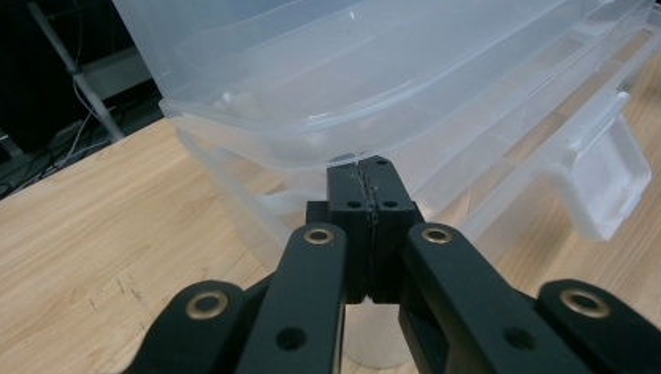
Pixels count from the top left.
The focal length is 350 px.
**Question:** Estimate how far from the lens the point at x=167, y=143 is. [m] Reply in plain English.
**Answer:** The estimated depth of the point at x=167, y=143 from the camera is 0.389 meters.

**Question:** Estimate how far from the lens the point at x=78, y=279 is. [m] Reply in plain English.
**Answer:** The estimated depth of the point at x=78, y=279 from the camera is 0.264 meters.

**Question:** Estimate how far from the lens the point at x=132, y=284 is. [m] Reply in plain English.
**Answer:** The estimated depth of the point at x=132, y=284 from the camera is 0.255 meters.

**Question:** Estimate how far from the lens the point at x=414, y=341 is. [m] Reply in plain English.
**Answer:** The estimated depth of the point at x=414, y=341 from the camera is 0.074 meters.

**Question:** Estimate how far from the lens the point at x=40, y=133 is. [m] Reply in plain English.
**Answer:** The estimated depth of the point at x=40, y=133 from the camera is 1.645 meters.

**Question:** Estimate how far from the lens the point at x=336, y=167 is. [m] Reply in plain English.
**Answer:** The estimated depth of the point at x=336, y=167 from the camera is 0.119 meters.

